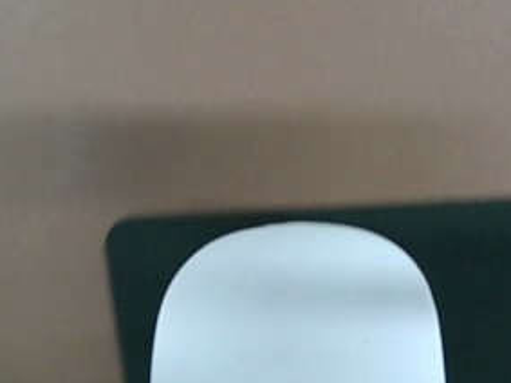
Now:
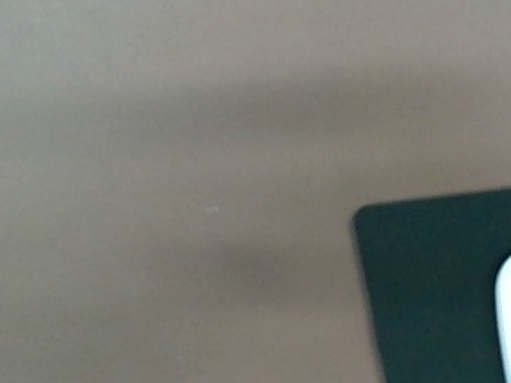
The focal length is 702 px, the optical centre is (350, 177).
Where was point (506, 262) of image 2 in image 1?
hidden
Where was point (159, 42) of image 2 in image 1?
out of view
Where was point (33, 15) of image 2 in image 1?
out of view
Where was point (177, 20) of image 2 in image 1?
out of view
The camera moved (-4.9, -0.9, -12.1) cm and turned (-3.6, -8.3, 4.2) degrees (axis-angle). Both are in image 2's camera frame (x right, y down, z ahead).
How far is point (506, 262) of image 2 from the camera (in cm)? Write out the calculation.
Match in image 1: hidden, so can't triangulate
Depth by eye ≈ 36.0 cm
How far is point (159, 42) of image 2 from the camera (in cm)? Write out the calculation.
Match in image 1: out of view, so can't triangulate
Depth by eye ≈ 37.2 cm
